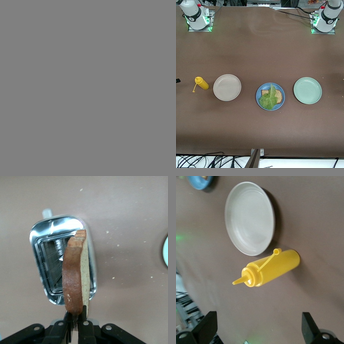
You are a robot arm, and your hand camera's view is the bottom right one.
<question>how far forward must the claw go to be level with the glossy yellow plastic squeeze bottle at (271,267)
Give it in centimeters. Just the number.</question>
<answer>11.1</answer>
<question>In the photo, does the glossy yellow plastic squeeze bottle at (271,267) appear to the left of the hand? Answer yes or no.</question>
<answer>No.</answer>
